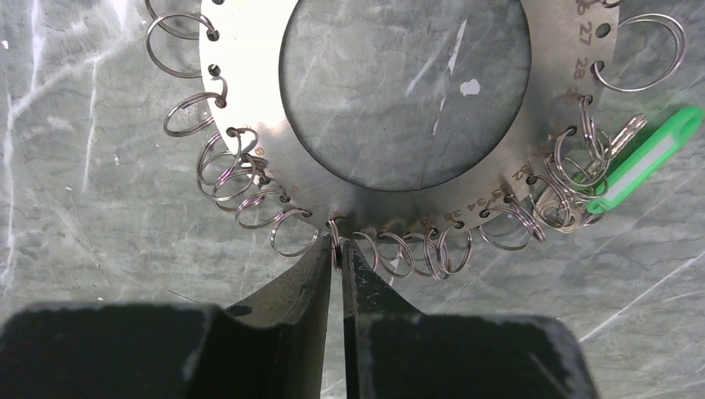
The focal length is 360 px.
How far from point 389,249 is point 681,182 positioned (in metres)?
0.123

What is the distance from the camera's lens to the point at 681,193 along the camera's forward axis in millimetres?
148

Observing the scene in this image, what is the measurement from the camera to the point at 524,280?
0.576ft

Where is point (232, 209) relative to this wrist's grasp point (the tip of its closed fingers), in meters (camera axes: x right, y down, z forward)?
(-0.047, -0.014, 0.009)

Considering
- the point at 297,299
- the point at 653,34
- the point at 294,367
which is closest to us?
the point at 294,367

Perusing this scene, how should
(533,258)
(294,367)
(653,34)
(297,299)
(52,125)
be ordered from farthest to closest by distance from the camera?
1. (533,258)
2. (52,125)
3. (653,34)
4. (297,299)
5. (294,367)

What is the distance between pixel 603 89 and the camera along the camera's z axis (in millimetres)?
125

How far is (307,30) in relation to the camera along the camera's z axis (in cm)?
12.1

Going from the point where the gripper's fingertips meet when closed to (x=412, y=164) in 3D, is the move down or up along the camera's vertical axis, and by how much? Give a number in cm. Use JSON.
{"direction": "up", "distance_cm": 3.3}

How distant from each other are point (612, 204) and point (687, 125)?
0.120 ft

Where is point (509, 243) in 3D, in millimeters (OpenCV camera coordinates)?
(72, 19, 164)

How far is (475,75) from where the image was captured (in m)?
0.127

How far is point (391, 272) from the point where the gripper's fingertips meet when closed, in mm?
40

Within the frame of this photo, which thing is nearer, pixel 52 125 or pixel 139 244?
pixel 52 125

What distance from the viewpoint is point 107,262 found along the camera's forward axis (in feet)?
0.579

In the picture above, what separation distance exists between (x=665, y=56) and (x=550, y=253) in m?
0.087

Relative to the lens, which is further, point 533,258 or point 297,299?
point 533,258

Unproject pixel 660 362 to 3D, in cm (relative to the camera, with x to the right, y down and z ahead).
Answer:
(17.8, 9.3, 20.5)

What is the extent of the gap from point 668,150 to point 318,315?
14.2cm

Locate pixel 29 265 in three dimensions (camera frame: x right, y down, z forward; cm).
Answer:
(-16.3, 3.2, 17.9)

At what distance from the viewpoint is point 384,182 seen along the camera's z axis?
14.9cm

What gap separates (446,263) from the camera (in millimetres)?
167

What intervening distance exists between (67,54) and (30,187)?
0.067m

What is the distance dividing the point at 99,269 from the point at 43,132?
72 mm

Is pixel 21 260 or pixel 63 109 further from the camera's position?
pixel 21 260

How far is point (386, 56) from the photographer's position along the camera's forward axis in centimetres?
12.4

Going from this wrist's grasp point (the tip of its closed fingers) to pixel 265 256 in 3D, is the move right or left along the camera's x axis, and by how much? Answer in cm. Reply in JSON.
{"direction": "left", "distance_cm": 3.5}
